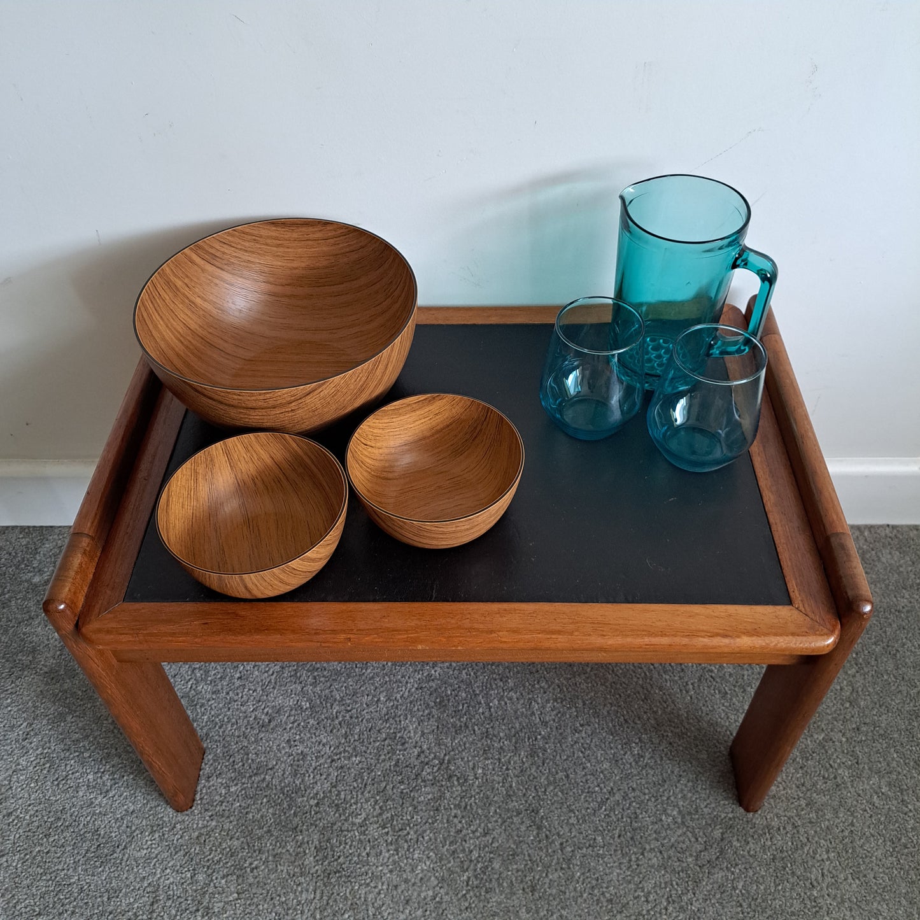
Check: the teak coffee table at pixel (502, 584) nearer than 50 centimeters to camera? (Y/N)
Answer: N
